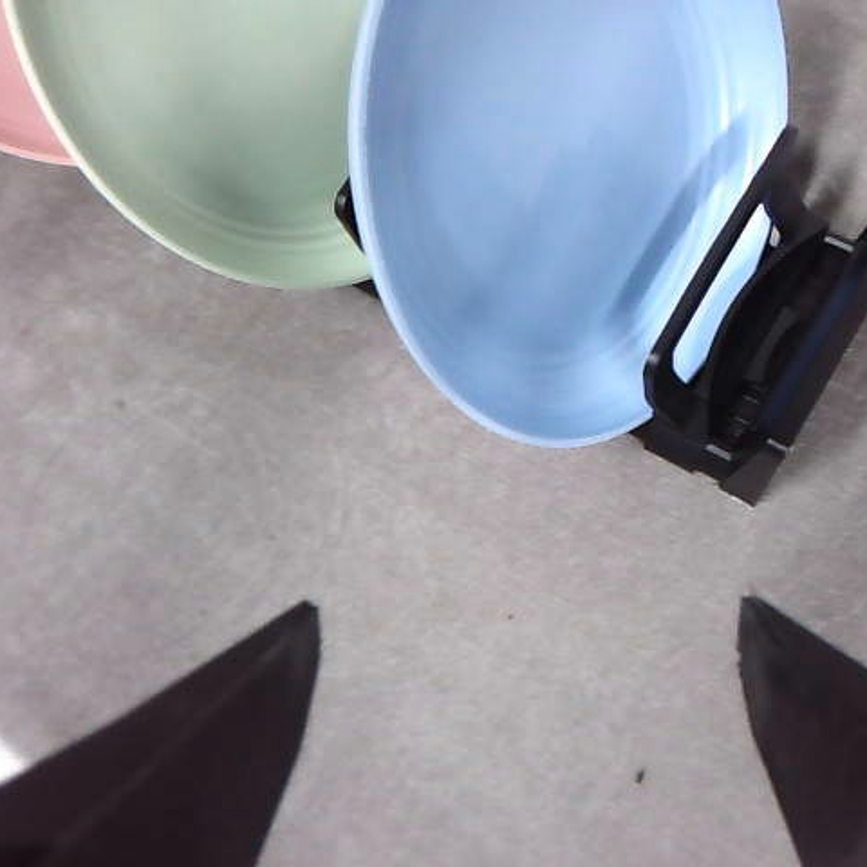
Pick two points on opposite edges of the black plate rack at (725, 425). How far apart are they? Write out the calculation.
Real size: about 5.5 cm
Opposite edges: (706, 256), (851, 338)
Size in the image = sqrt((851 - 706)^2 + (338 - 256)^2) = 167 px
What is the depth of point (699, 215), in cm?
33.0
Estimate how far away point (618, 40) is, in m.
0.290
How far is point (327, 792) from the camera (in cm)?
31.9
